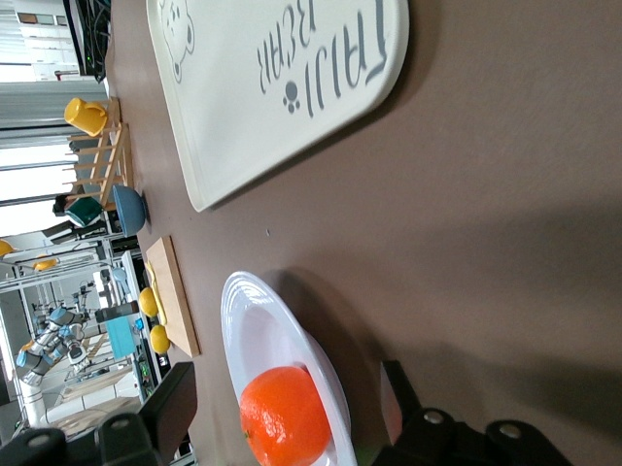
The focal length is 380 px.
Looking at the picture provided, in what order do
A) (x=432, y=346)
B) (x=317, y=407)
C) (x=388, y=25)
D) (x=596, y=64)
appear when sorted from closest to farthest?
(x=596, y=64)
(x=388, y=25)
(x=432, y=346)
(x=317, y=407)

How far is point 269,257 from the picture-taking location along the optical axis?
1.085 ft

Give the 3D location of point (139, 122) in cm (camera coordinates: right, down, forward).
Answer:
(-35.6, -22.9, 76.4)

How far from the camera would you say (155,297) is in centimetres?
98.4

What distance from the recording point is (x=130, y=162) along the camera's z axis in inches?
38.86

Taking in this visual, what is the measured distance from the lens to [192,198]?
45.9 centimetres

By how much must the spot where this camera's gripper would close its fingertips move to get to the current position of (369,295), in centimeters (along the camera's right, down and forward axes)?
(4.3, -2.4, 5.4)

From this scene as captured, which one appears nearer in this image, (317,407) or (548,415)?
(548,415)

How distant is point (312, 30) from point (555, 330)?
0.185 meters

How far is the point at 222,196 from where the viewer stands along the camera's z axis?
1.201 ft

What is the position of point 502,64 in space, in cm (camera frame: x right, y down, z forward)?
(6.4, -5.8, 12.6)

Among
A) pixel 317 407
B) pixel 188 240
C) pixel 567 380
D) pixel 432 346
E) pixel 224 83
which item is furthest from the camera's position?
pixel 188 240

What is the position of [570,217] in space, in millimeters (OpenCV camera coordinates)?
(82, -5, 118)

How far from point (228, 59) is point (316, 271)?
7.45 inches

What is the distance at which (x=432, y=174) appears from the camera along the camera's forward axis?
6.35 inches

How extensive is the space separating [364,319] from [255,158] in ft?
0.516

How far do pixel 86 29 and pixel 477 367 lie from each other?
1.160 meters

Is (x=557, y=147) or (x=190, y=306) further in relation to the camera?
(x=190, y=306)

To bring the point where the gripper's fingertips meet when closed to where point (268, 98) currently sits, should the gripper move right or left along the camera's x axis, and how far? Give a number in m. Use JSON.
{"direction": "left", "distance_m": 0.021}

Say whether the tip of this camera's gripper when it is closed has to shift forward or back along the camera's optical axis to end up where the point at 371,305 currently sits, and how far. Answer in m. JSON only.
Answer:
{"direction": "forward", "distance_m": 0.054}

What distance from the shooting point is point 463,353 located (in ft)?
0.548

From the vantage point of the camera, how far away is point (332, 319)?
0.853 feet

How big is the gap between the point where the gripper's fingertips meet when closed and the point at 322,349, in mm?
120

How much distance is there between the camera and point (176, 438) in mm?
130

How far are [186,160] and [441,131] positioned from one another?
14.76 inches

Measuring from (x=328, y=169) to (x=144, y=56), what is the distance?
0.526 m

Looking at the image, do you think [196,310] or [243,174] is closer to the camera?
[243,174]
